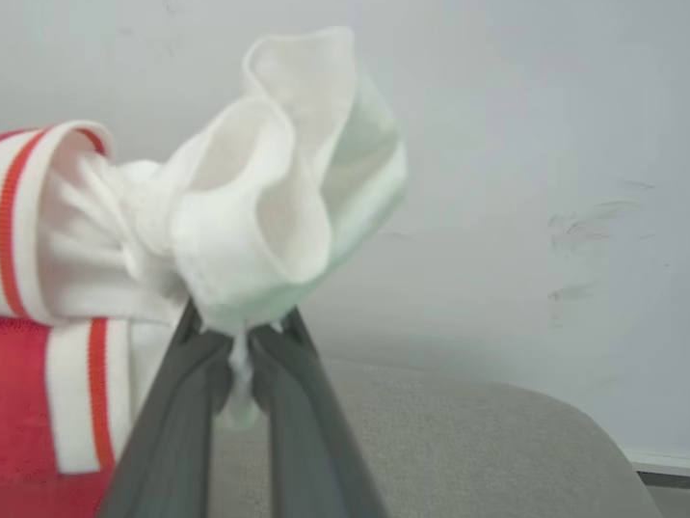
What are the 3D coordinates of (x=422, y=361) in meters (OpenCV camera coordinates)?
(0.101, 0.138, 0.683)

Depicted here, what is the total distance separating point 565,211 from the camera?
55.5 centimetres

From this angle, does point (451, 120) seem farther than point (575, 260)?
No

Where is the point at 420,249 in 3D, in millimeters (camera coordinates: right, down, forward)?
(83, -12, 573)

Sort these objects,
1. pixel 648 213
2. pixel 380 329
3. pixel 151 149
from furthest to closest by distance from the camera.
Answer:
pixel 380 329
pixel 648 213
pixel 151 149

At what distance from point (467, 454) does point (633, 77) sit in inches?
14.37

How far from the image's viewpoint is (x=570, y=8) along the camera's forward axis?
43.6 centimetres

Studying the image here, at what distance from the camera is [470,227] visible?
55.9 centimetres

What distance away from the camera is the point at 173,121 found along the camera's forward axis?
45.6 cm

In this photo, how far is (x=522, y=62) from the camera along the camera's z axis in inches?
18.04

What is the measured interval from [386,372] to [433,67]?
0.948ft

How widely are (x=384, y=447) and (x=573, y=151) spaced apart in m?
0.339

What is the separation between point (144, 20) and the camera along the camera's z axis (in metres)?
0.398

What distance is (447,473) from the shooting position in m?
0.398

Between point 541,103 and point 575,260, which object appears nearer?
point 541,103

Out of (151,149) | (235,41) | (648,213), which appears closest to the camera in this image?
(235,41)

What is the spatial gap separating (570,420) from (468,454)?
12.2cm

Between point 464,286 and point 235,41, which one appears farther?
point 464,286

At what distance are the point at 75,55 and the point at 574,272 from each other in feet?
1.948

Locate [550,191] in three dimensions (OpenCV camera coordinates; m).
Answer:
(0.208, -0.071, 0.539)

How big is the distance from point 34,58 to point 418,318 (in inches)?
21.07

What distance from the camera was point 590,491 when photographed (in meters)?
0.422

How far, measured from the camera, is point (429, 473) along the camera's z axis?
39.5cm
